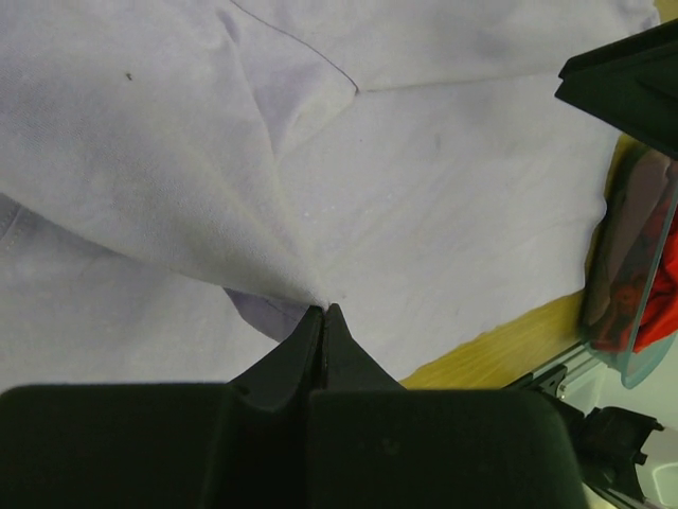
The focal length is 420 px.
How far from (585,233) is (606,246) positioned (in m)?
0.047

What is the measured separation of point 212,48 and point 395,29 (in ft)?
0.406

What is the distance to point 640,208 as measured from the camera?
1.628 feet

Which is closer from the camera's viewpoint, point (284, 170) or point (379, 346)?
point (284, 170)

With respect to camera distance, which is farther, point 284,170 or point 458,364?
point 458,364

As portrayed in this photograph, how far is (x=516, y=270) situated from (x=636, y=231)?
0.194 metres

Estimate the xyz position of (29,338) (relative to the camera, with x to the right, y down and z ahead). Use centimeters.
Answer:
(-13.6, 3.4, 17.8)

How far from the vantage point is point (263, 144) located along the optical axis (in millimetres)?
190

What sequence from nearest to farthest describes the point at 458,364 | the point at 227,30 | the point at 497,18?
1. the point at 227,30
2. the point at 497,18
3. the point at 458,364

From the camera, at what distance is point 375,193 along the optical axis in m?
0.280

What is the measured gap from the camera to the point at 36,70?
0.138m

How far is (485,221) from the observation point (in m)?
0.372

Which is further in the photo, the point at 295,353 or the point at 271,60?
the point at 271,60

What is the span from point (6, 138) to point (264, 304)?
0.101 m

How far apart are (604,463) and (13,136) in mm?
563

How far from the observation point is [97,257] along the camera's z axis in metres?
0.186

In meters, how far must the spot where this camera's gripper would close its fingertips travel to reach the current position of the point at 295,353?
0.054

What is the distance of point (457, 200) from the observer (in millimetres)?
338

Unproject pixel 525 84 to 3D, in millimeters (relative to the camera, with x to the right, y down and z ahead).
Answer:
(157, -150, 351)

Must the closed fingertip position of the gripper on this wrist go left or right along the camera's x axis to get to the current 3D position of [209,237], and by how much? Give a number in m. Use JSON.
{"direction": "left", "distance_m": 0.041}

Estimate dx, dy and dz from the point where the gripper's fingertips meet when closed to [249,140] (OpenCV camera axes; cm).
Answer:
(-3.5, -7.2, 3.5)

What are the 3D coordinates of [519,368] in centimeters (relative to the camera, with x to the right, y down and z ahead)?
(22.2, 13.6, 51.5)

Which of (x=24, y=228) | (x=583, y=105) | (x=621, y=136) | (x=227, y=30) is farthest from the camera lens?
(x=621, y=136)

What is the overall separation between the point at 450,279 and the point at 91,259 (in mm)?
276

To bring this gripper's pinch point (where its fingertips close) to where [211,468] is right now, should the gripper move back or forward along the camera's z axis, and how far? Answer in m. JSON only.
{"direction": "back", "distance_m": 0.116}

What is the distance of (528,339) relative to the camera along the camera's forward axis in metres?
0.505

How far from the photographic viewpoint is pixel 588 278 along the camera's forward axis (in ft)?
1.872
